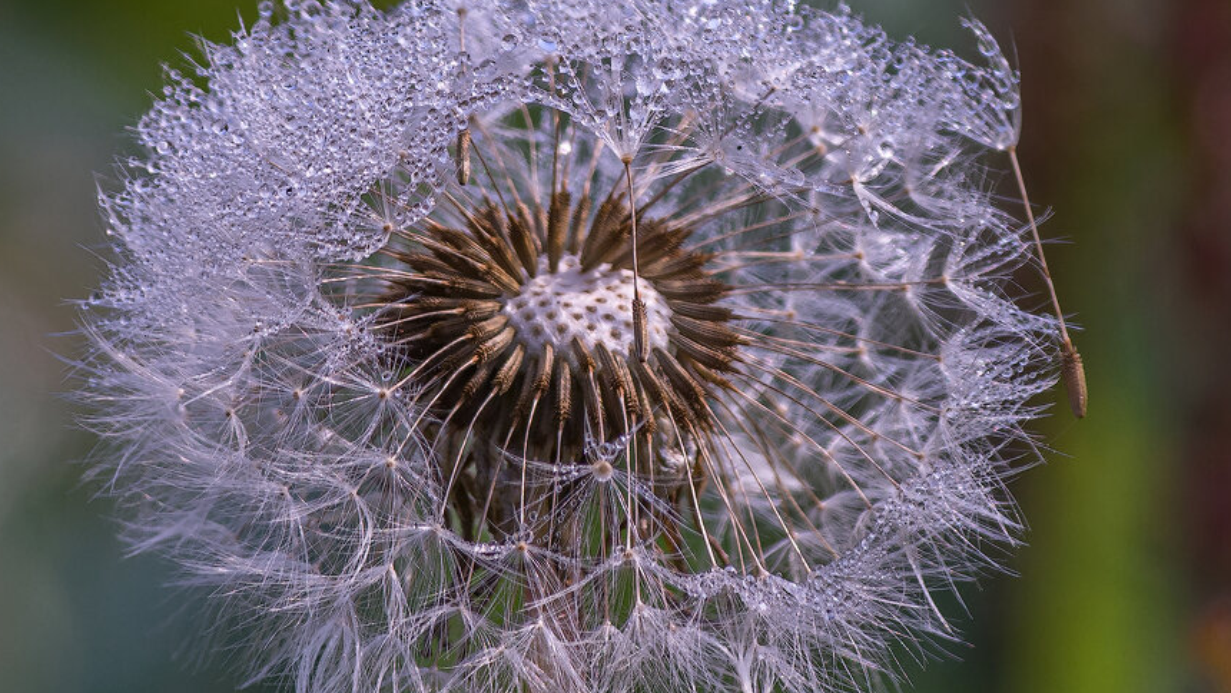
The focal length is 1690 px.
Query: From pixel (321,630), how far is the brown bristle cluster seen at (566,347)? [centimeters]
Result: 1.7 cm
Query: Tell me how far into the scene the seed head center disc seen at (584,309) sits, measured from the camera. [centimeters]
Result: 7.1 cm
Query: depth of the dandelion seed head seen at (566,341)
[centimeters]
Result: 7.0 cm
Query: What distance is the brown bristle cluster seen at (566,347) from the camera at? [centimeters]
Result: 7.0 cm
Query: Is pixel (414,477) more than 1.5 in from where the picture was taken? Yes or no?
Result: yes
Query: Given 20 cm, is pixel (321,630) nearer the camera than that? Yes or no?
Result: yes
